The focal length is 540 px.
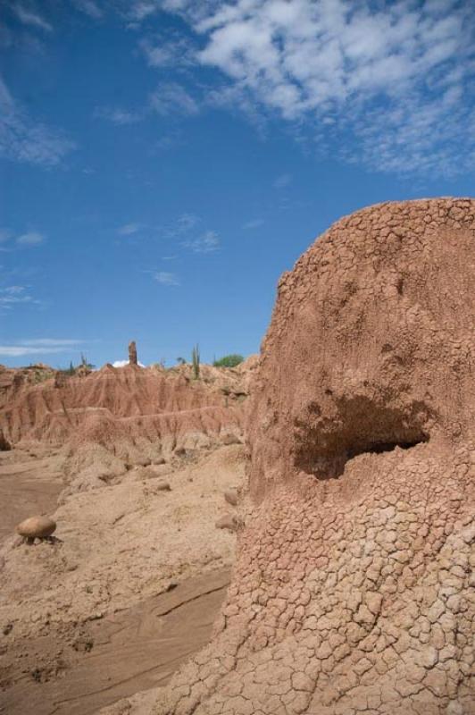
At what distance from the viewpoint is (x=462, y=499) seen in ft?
13.7

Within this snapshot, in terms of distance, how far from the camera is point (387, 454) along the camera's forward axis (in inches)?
195

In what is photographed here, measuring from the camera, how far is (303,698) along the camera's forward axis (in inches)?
156

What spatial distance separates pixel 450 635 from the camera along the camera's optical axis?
368 cm

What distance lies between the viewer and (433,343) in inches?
185

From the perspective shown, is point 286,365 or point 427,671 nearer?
point 427,671

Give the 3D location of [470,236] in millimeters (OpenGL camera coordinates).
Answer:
(2211, 1146, -5090)

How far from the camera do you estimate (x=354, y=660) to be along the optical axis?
159 inches

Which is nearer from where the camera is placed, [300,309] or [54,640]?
[300,309]

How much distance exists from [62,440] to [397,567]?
37147 millimetres

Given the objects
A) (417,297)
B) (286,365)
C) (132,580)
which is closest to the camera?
(417,297)

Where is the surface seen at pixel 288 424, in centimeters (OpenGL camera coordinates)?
(55, -72, -577)

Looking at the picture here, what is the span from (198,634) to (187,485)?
32.0 ft

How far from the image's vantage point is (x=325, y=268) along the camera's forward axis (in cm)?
560

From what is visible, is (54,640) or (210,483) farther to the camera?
(210,483)

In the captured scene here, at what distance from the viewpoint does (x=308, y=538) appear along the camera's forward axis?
501 centimetres

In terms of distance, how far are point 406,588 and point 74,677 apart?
5.12 metres

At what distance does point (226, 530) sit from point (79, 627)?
4403 millimetres

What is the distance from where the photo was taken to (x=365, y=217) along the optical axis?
543 cm

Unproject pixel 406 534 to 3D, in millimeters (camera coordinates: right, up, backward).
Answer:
(1337, -1393, -4246)

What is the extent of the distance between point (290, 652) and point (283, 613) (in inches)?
15.7

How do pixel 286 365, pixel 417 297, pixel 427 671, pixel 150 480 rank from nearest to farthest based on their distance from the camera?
1. pixel 427 671
2. pixel 417 297
3. pixel 286 365
4. pixel 150 480

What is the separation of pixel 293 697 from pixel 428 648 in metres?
1.08
